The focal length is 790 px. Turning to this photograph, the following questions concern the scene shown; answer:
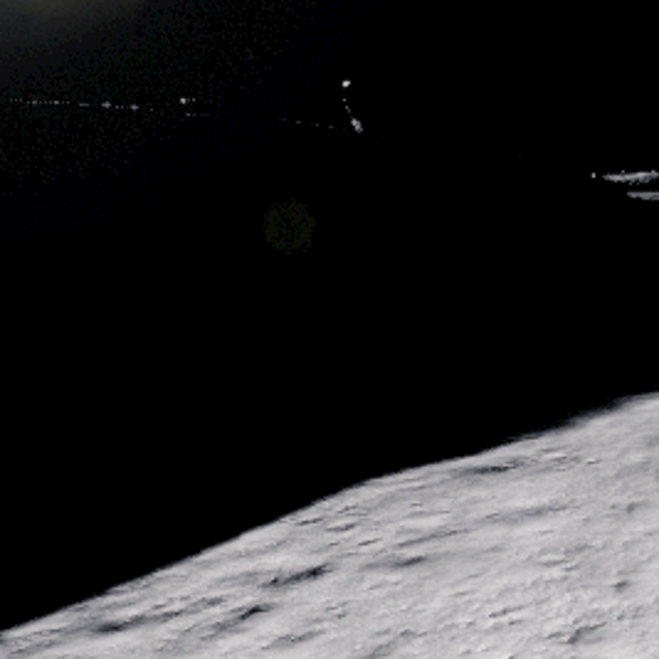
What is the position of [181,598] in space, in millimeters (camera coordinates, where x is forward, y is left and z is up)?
(10864, 1976, -3752)

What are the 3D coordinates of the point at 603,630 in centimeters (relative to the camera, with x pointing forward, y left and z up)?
(806, -293, -323)

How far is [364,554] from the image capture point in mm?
11378

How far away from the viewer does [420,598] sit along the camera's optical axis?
9.66 meters

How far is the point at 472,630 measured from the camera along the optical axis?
8628 millimetres

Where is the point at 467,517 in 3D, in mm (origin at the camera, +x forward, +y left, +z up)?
(12221, -2231, -3024)

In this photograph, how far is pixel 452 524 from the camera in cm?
1200

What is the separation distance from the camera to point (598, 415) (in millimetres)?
17690

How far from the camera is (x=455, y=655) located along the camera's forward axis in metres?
8.14

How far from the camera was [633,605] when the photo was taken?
27.9ft

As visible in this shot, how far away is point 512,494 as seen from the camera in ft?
42.4

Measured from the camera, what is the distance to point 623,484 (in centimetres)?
1258
